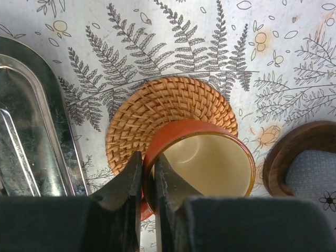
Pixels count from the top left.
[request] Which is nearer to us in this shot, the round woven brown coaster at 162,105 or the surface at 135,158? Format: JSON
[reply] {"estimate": "surface at 135,158"}
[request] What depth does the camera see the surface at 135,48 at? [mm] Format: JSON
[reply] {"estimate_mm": 153}
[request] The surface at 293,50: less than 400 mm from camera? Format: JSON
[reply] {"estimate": true}
